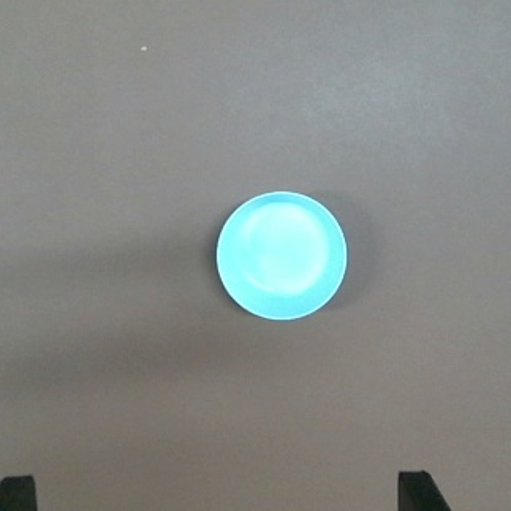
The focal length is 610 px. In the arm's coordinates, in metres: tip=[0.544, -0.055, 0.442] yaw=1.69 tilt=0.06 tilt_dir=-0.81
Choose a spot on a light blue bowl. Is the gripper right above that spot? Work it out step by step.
Light blue bowl: at (280, 250)
Where the gripper would land: (266, 250)
Gap right in the picture ≈ 0.013 m
Gap up in the picture ≈ -0.001 m
Picture right, in the arm's axes = (cos(yaw), sin(yaw)) = (cos(1.69), sin(1.69)) = (-0.119, 0.993)
Picture up, in the arm's axes = (-sin(yaw), cos(yaw)) = (-0.993, -0.119)
Move = gap right × picture right + gap up × picture up = 0.013 × (-0.119, 0.993) + (-0.001) × (-0.993, -0.119) = (-0.001, 0.013) m
Target = tip + move = (0.544, -0.055) + (-0.001, 0.013) = (0.543, -0.042) m
Length of the move = √((-0.001)² + 0.013²) = 0.013 m
Lined up (within 0.02 m)? 0.013 < 0.02, so yes
